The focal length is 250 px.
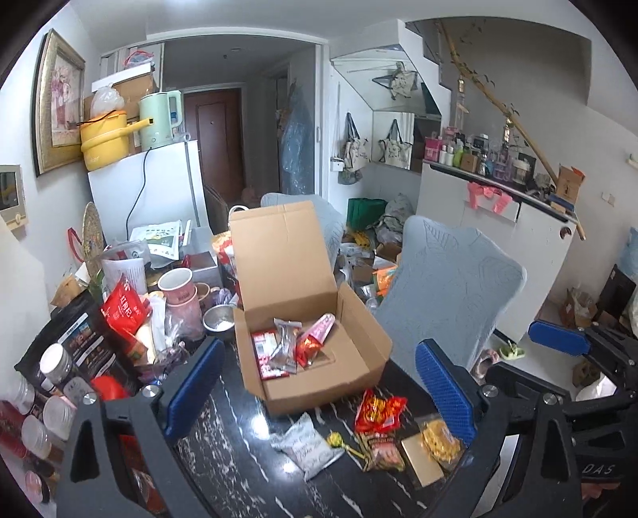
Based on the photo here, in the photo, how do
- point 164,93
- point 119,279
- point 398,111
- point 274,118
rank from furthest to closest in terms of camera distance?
point 274,118 > point 398,111 > point 164,93 > point 119,279

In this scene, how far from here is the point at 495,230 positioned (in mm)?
1215

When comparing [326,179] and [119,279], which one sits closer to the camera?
[119,279]

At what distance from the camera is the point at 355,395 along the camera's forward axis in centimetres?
44.7

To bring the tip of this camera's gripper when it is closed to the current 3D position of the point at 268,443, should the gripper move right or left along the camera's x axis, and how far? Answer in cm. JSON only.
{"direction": "left", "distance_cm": 9.0}

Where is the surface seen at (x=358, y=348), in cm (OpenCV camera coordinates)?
(9.3, 18.2, 53.7)

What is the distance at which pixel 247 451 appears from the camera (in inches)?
13.28

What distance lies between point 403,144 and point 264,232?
2.272 metres

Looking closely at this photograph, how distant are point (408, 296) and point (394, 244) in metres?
1.319

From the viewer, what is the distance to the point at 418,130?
2292 mm

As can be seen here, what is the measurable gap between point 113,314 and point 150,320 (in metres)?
0.126

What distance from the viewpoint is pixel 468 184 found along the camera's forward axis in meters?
1.215

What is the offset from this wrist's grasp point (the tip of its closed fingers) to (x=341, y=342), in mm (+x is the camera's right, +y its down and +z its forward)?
(56, 137, 434)

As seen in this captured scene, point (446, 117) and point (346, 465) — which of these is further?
point (446, 117)

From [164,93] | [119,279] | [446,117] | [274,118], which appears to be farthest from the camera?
[274,118]

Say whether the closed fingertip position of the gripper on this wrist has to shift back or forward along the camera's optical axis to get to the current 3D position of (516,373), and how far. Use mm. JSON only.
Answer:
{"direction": "back", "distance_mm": 46}

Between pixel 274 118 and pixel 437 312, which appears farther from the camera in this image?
pixel 274 118

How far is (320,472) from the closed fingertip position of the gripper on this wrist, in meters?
0.357

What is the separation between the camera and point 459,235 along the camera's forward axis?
2.252ft

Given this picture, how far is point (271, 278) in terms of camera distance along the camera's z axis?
0.563m

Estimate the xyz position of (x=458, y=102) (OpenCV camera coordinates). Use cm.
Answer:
(109.9, -130.4, 134.3)

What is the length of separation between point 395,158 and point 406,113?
55.6 centimetres

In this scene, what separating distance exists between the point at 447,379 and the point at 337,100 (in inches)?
85.45

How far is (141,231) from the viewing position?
2.294 feet

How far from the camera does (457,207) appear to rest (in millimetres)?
1415

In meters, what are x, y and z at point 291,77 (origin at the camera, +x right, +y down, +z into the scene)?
(-0.262, -1.888, 1.859)

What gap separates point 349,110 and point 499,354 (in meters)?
2.252
